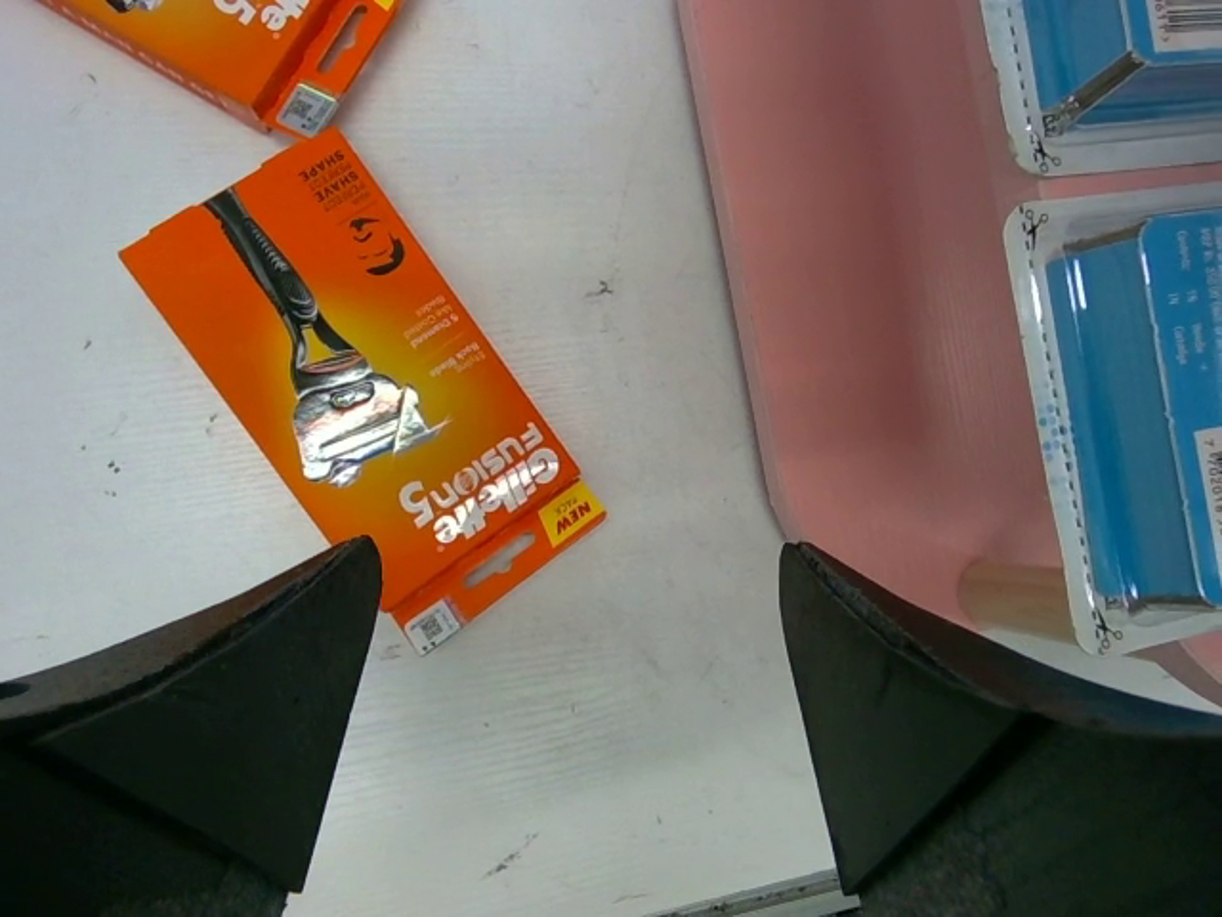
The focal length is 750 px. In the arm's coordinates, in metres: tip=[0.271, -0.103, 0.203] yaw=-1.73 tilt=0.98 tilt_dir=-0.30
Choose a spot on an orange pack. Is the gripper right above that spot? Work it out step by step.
Orange pack: at (294, 285)
Spot straight below the gripper: (515, 539)
Gap right in the picture ≈ -0.091 m
Gap up in the picture ≈ 0.100 m
Picture right, in the arm's axes = (cos(yaw), sin(yaw)) = (cos(-1.73), sin(-1.73)) = (-0.159, -0.987)
Picture up, in the arm's axes = (-sin(yaw), cos(yaw)) = (0.987, -0.159)
Move = gap right * picture right + gap up * picture up = -0.091 * (-0.159, -0.987) + 0.100 * (0.987, -0.159) = (0.113, 0.074) m
Goal = tip + move = (0.271, -0.103) + (0.113, 0.074) = (0.384, -0.029) m
Length of the move = sqrt(0.113^2 + 0.074^2) = 0.135 m
Lined up (within 0.02 m)? 0.135 >= 0.02, so no
